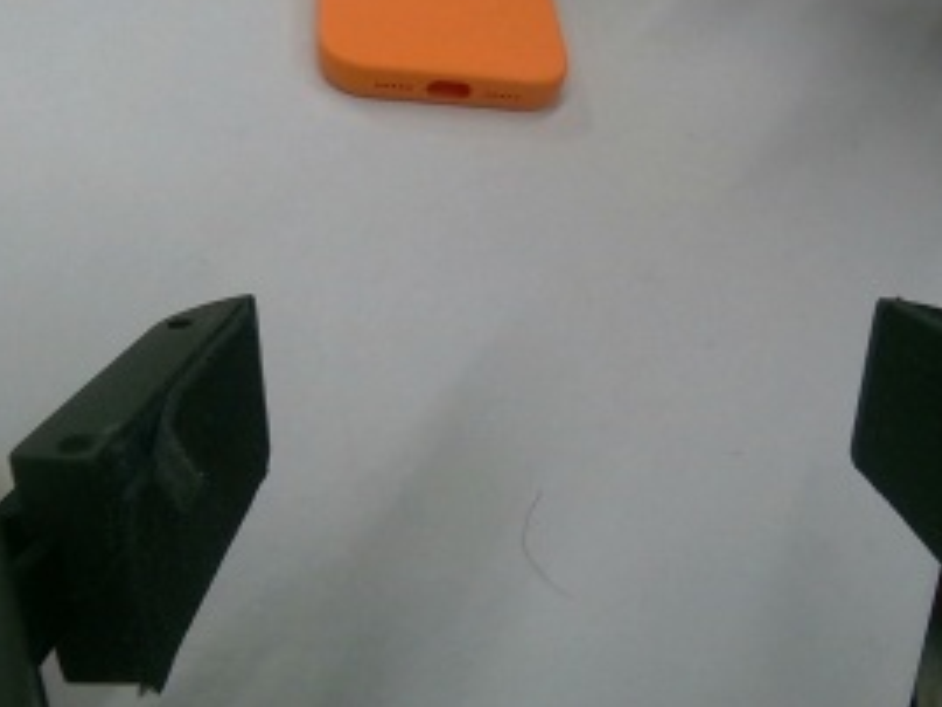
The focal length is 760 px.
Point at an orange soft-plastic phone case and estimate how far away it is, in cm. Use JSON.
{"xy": [439, 29], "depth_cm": 22.9}
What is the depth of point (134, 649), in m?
0.064
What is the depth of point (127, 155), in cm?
19.3
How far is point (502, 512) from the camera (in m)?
0.161
